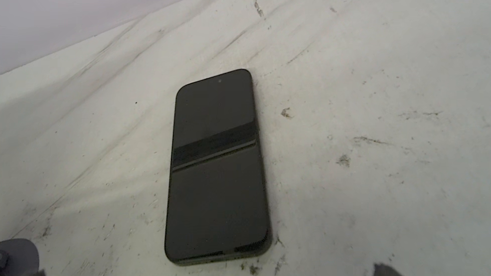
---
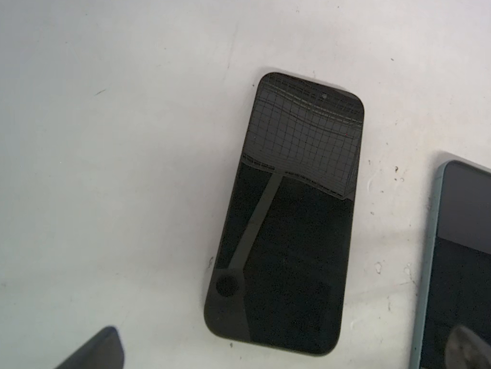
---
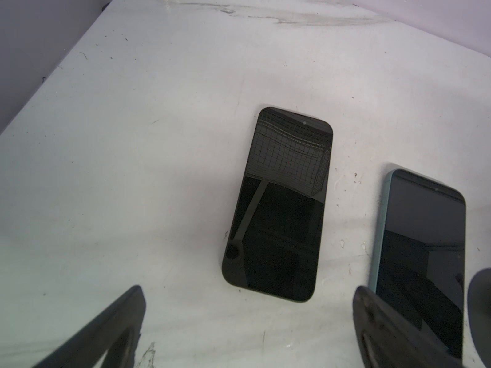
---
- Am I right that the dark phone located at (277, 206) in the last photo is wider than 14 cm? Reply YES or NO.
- NO
